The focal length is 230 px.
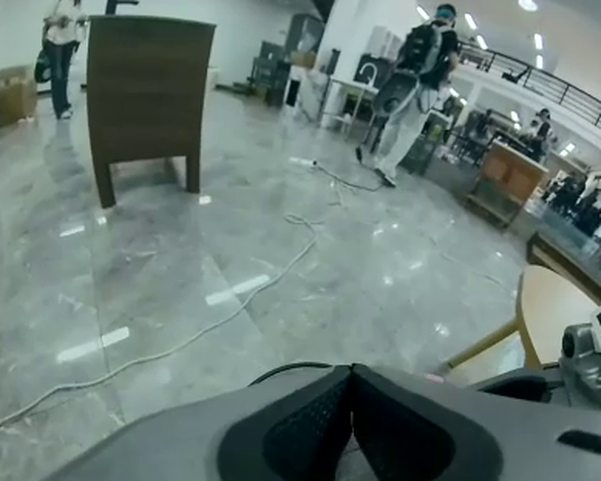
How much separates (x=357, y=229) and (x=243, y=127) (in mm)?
1865

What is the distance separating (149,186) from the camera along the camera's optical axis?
43.92 inches

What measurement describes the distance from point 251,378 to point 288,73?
4.57 m

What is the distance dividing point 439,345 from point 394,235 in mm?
680

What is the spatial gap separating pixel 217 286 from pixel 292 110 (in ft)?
11.55

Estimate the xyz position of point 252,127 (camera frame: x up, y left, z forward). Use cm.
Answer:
(120.4, 53.7, 241.3)

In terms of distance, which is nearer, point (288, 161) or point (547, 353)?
point (547, 353)

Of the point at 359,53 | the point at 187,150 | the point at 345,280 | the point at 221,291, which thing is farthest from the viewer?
the point at 359,53

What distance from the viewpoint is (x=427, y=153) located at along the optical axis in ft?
8.30

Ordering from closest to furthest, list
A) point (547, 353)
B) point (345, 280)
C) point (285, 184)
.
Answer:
point (547, 353), point (345, 280), point (285, 184)

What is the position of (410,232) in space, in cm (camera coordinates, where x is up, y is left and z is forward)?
(5.1, -66.3, 131.7)

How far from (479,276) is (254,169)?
1556 mm

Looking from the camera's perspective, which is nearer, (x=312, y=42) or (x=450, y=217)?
(x=450, y=217)

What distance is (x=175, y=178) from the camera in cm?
121.9

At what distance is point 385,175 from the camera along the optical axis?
1998 mm

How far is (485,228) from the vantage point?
178.0cm

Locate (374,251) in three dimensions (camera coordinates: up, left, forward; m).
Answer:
(-0.051, -0.353, 1.075)

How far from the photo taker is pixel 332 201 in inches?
54.66

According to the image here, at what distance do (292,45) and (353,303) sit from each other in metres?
5.44

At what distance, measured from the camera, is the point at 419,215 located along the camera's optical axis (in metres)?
1.56

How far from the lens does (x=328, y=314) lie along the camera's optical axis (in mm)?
728

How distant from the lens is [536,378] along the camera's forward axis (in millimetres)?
103

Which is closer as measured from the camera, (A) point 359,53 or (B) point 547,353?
(B) point 547,353
